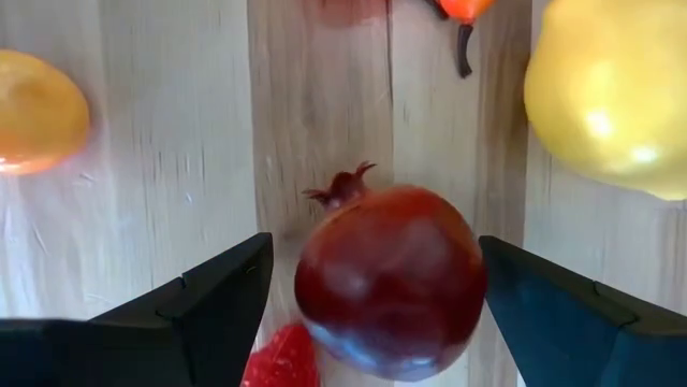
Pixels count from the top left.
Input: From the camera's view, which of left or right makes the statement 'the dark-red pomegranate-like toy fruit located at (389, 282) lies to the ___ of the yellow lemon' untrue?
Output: Right
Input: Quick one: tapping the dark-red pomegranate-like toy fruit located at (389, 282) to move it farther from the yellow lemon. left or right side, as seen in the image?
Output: Right
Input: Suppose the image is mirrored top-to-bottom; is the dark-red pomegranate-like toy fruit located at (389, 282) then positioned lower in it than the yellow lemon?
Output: No
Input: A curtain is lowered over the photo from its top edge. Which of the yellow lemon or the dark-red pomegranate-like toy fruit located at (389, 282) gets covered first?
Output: The yellow lemon
